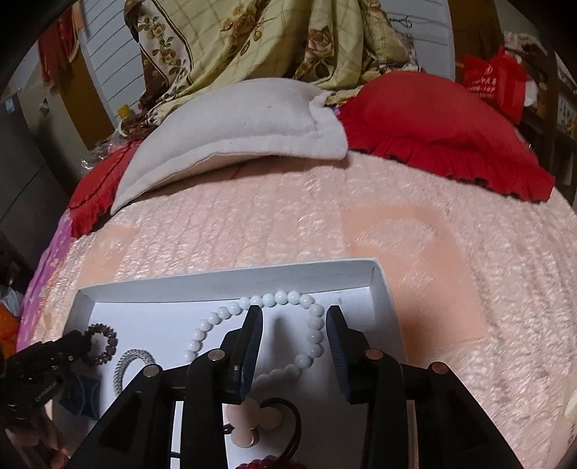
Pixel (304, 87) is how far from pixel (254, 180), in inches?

around 9.4 in

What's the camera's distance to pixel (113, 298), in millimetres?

around 190 mm

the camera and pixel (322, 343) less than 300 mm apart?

yes

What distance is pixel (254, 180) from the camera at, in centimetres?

around 27.3 cm

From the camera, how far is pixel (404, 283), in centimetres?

around 14.5 cm

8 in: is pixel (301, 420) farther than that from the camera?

no

